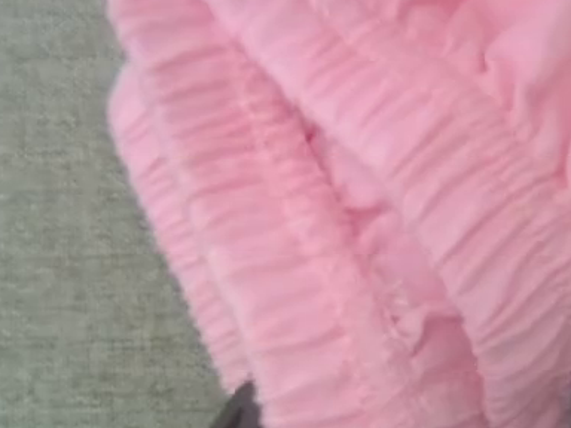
Work out how far point x=40, y=186 is from the camera's viewpoint. Answer in meters. Just the number.
0.116
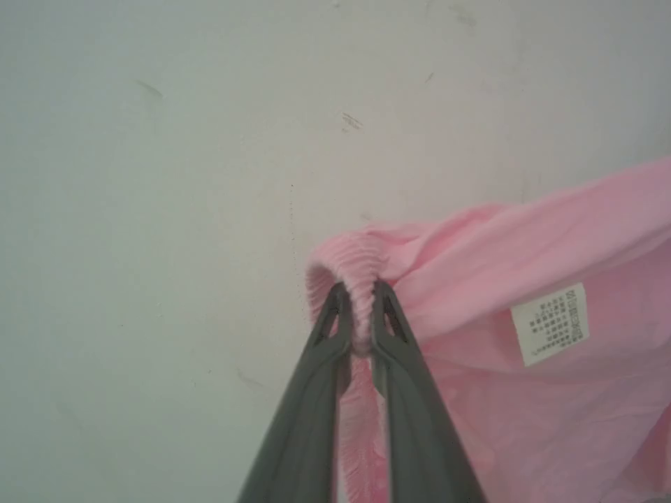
Work out how far the pale wall near x=103, y=175 is from the camera's viewpoint. Answer in meters. Just the number.
0.223
